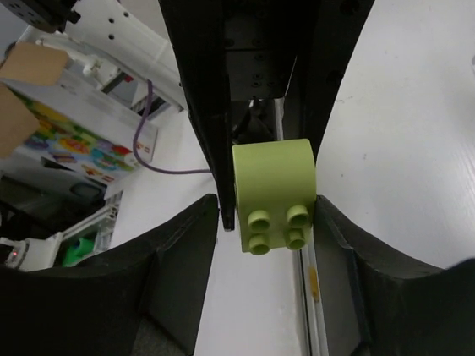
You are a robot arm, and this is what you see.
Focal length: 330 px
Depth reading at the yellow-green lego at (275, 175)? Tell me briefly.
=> Roughly 132mm from the viewpoint.
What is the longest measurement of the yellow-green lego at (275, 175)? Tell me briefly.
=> Around 45mm, longest side.
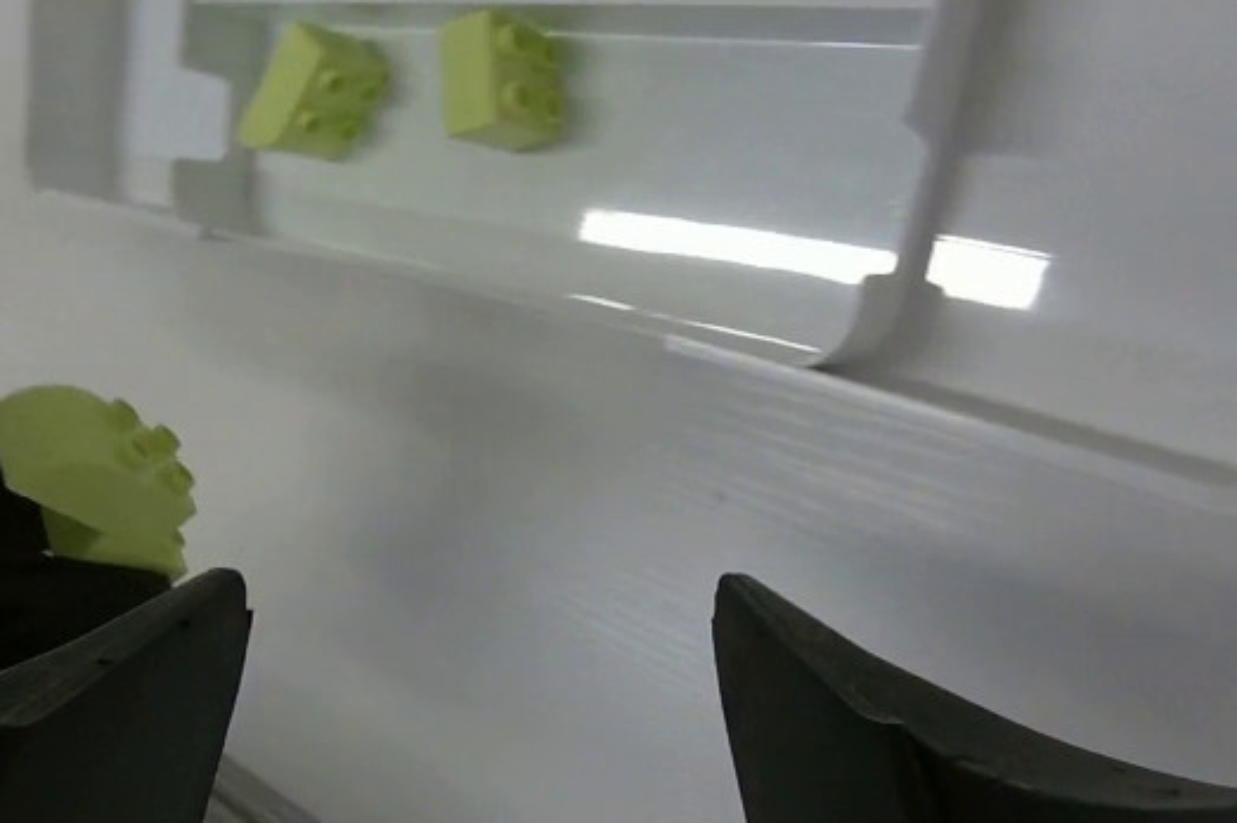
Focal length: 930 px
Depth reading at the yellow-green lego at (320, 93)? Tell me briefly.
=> Roughly 307mm from the viewpoint.
